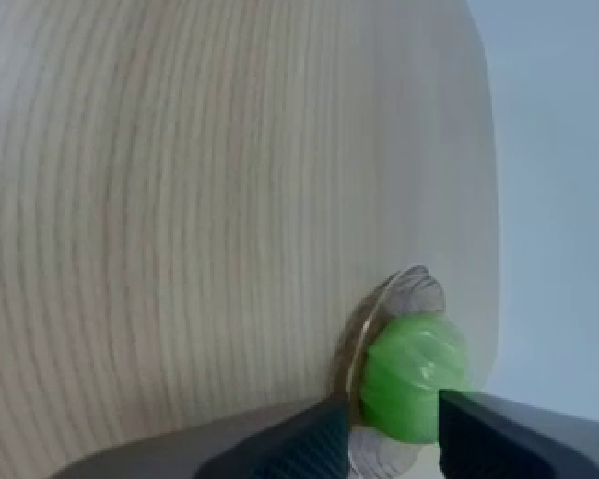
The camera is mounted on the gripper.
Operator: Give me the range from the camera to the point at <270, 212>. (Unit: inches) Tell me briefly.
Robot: 4.8 inches.
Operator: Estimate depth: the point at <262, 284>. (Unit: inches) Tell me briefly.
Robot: 4.6 inches.
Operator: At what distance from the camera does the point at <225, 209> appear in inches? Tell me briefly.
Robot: Close to 4.2 inches.
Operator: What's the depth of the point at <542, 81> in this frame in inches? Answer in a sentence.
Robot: It's 20.2 inches away.
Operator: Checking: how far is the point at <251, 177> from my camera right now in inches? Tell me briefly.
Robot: Maybe 4.5 inches.
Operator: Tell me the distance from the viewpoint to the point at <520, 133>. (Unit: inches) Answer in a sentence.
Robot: It's roughly 22.5 inches from the lens.
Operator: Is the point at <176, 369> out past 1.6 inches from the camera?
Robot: Yes.
